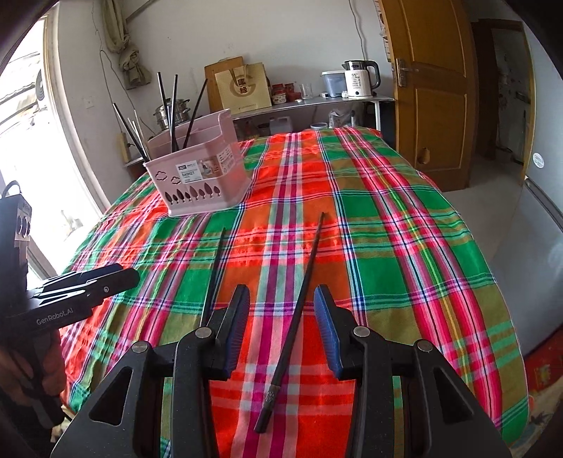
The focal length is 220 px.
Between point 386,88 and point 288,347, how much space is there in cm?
181.3

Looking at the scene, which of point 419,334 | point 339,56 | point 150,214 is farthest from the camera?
point 339,56

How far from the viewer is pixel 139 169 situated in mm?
1377

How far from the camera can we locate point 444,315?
0.431ft

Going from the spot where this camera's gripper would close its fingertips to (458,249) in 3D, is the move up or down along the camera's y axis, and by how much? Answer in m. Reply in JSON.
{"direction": "up", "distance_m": 0.023}

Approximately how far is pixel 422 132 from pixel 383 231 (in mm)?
1338

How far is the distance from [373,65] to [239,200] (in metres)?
1.157

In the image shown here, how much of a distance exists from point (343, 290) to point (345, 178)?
0.651ft

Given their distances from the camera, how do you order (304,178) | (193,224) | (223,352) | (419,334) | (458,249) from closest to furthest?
(223,352) < (419,334) < (458,249) < (193,224) < (304,178)

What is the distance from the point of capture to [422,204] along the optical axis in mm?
233

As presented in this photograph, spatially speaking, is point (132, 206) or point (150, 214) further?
point (132, 206)

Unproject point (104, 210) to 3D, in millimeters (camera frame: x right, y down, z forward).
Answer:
(-1235, -187, 1152)

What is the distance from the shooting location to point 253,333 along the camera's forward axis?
0.544ft

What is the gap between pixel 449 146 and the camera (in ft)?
3.600

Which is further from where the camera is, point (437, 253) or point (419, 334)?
point (437, 253)

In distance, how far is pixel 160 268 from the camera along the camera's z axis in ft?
0.820

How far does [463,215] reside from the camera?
3.709 feet

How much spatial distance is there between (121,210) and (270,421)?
56.3 cm

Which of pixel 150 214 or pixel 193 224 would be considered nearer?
pixel 193 224

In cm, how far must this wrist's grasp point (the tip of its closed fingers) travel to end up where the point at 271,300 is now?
6.2

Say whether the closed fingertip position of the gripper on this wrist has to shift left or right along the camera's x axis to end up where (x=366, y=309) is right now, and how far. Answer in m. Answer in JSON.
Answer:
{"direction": "right", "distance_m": 0.069}

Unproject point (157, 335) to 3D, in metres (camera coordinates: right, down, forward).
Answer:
(-0.122, 0.099, 0.175)

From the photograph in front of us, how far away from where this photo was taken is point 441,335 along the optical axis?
12.0cm

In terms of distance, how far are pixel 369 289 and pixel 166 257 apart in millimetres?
251

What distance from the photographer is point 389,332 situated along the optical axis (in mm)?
139

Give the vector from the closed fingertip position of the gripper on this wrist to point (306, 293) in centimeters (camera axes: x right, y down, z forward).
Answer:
(2.2, 1.3, 5.6)

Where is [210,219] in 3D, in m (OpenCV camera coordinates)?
(-0.103, -0.025, 0.310)
